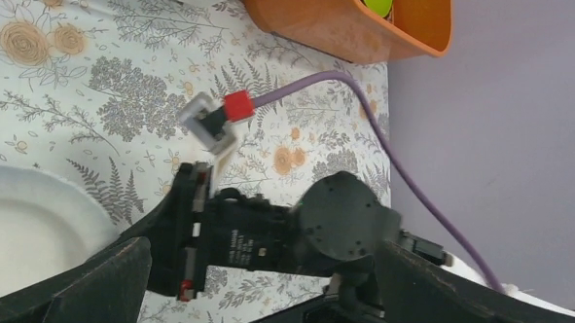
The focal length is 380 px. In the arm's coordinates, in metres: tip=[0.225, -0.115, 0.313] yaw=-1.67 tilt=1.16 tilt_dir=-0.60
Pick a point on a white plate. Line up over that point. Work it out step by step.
White plate: pixel (31, 226)
Where the gripper would land: (49, 233)
Error right in the image ≈ -0.012 m
Error up in the image ≈ 0.006 m
Image right, in the arm's axes = (cos(yaw), sin(yaw)) = (cos(-1.67), sin(-1.67)) = (-0.099, -0.995)
Image up, in the arm's axes = (-sin(yaw), cos(yaw)) = (0.995, -0.099)
Move = error right · image right + error up · image up = -0.012 · (-0.099, -0.995) + 0.006 · (0.995, -0.099) = (0.007, 0.011) m
New position = tip + move = (0.225, -0.115) + (0.007, 0.011) = (0.232, -0.104) m
Length of the move = √(0.007² + 0.011²) = 0.013 m
Already lined up (within 0.02 m)? 0.013 < 0.02, so yes
